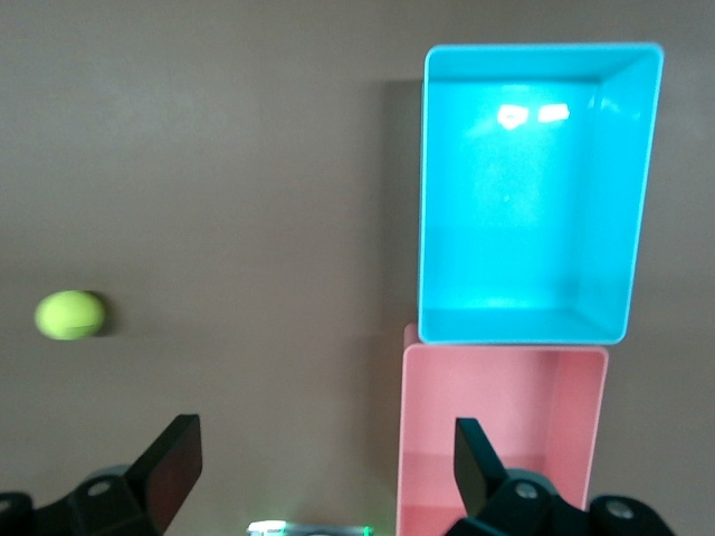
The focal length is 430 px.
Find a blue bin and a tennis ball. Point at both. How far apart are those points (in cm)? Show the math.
Blue bin: at (534, 190), depth ≈ 55.5 cm
Tennis ball: at (70, 314), depth ≈ 56.2 cm
Difference across the image ≈ 62.5 cm
Depth difference = 56.2 − 55.5 = 0.7 cm
Total distance = √(difference across the image² + depth difference²) = √(62.5² + 0.7²) = 62.5 cm
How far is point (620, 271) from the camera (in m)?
0.488
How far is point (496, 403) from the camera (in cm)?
62.3
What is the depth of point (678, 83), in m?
0.521
